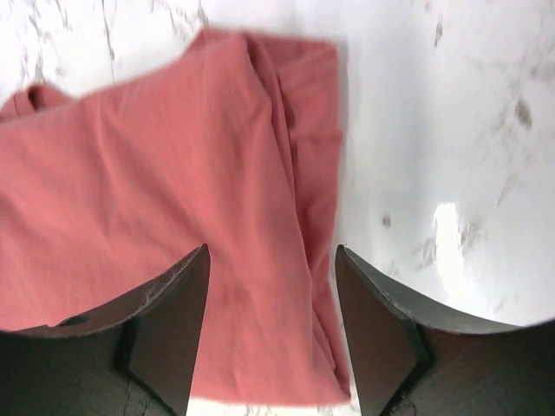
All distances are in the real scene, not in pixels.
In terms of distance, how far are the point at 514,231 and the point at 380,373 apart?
122mm

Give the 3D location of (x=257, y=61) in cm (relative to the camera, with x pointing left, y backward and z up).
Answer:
(1.0, -17.4, 7.6)

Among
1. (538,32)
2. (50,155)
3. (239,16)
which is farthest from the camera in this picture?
(50,155)

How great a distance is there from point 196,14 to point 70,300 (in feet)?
0.694

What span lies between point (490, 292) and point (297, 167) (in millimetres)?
118

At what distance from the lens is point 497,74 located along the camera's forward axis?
158 millimetres

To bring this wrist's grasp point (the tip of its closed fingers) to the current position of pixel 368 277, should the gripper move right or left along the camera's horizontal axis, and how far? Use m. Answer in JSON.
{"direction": "right", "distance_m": 0.031}

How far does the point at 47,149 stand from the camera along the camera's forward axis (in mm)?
233

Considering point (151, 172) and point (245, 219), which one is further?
point (151, 172)

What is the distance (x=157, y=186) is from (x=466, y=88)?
0.180m

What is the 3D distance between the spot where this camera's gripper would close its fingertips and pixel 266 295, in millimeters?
47

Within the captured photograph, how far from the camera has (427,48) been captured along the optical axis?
16.7 cm

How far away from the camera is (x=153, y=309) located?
8.3cm

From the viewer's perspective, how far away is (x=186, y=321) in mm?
111

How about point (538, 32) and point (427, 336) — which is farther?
point (538, 32)

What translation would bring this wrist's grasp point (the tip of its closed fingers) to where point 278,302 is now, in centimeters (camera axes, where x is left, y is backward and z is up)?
(-0.3, -3.6, -3.0)

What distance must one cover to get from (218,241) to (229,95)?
8.2 centimetres

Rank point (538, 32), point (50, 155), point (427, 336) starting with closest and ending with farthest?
point (427, 336) < point (538, 32) < point (50, 155)

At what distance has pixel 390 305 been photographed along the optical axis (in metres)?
0.084

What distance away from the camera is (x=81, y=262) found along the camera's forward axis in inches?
9.31

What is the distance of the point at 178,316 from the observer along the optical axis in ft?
0.331

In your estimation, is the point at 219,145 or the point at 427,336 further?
the point at 219,145

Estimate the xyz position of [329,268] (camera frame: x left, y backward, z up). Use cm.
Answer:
(-3.1, -19.7, -3.5)

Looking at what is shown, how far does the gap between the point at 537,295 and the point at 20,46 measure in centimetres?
37.9

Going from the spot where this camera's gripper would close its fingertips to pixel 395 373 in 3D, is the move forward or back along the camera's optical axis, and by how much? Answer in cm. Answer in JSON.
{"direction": "back", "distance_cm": 7.3}

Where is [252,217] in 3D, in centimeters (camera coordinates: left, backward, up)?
(1.3, -18.5, -0.5)

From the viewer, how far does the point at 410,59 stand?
0.557 feet
